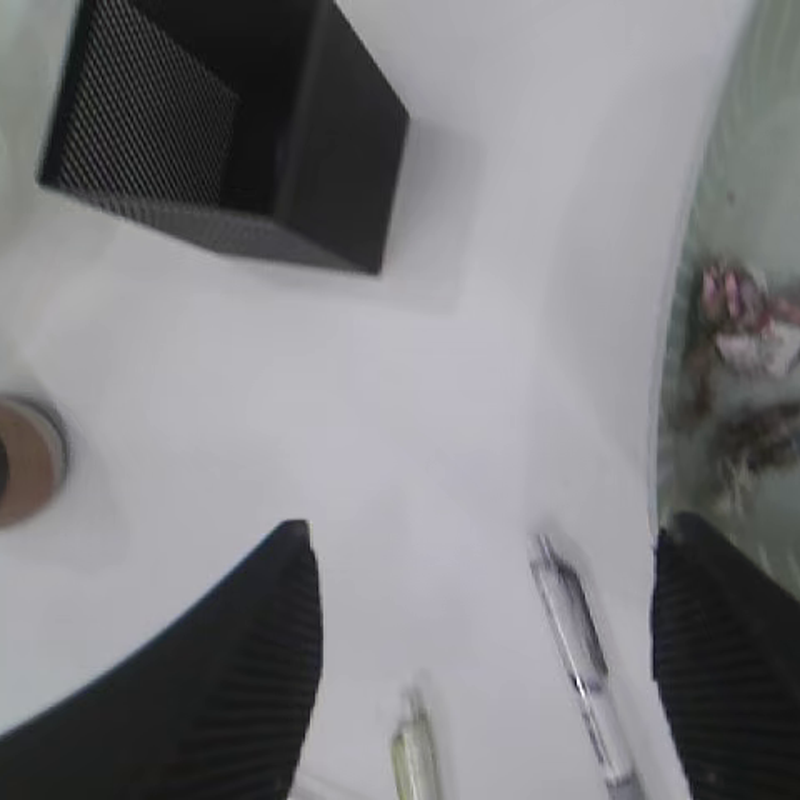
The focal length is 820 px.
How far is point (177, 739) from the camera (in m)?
0.068
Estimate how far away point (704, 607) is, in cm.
9.6
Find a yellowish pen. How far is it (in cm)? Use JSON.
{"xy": [412, 759], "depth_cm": 30.5}
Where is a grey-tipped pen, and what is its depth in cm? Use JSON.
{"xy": [584, 667], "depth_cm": 29.8}
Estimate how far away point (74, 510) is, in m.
0.338
